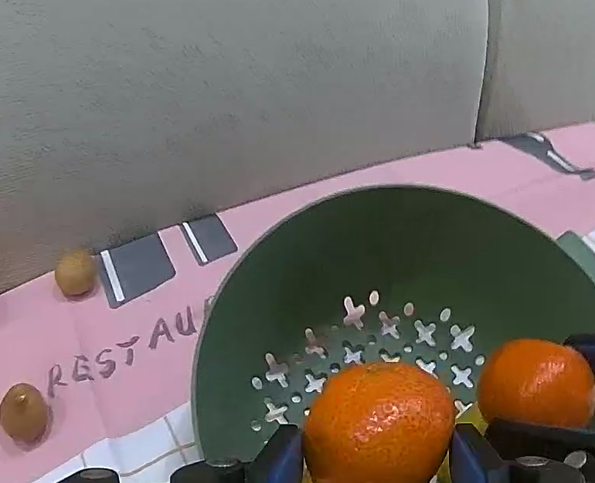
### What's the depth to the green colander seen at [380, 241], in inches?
10.5 in

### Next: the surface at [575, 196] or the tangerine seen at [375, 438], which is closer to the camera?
The tangerine seen at [375, 438]

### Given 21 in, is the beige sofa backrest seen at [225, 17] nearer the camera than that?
Yes

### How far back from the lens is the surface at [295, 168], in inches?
14.3 in

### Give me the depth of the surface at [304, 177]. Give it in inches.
14.6 in

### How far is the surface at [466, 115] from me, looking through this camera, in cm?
40.1 cm

